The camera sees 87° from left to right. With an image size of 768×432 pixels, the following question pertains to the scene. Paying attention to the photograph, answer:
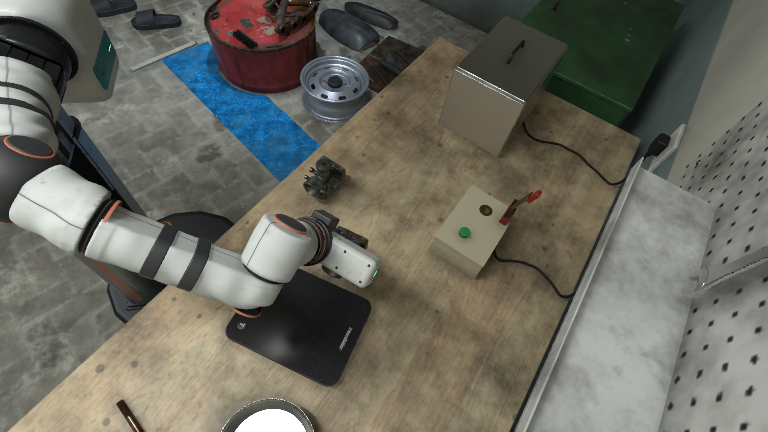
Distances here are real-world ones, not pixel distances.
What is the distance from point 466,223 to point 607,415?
0.515 m

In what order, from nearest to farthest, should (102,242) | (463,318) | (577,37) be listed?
(102,242), (463,318), (577,37)

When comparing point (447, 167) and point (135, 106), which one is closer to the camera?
point (447, 167)

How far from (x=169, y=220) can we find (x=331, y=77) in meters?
1.163

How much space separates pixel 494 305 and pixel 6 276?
1.903 metres

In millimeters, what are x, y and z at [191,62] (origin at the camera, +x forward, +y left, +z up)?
(2373, 1117, 890)

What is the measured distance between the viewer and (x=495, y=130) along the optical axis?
3.140ft

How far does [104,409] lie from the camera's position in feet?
2.133

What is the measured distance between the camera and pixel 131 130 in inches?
81.59

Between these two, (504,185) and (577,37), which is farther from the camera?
(577,37)

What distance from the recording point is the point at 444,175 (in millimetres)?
976

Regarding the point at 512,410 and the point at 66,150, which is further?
the point at 66,150

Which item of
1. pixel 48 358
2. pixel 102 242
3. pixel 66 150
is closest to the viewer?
pixel 102 242

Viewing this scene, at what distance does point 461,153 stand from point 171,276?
750mm

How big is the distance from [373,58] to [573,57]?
1.492 metres

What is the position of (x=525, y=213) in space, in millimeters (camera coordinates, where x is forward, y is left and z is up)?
(942, -326, 6)

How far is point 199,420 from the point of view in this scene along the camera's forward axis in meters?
0.656

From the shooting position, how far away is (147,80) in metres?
2.266

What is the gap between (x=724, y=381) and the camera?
0.984 feet

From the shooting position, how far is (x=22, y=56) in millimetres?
557

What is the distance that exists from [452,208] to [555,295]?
281 millimetres

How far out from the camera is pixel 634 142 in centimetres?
110.6

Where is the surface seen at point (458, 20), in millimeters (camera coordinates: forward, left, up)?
(2888, -526, 1380)
